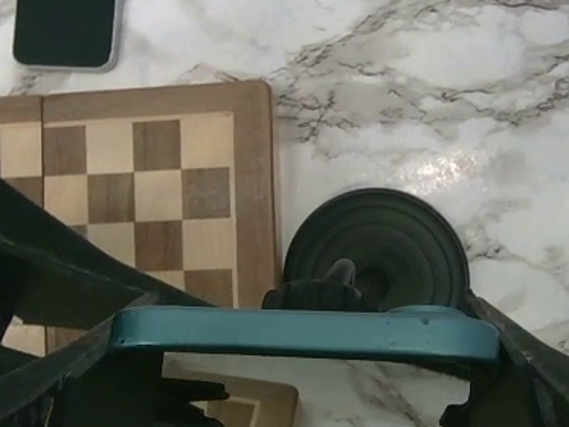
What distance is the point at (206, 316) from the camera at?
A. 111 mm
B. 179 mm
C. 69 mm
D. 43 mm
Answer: A. 111 mm
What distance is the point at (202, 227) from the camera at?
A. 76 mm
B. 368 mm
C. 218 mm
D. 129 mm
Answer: B. 368 mm
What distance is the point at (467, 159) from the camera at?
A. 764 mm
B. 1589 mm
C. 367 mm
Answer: C. 367 mm
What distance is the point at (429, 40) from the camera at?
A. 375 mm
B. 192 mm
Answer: A. 375 mm
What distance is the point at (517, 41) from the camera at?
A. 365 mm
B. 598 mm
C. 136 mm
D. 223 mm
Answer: A. 365 mm
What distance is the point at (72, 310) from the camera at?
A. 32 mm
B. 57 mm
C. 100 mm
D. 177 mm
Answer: D. 177 mm
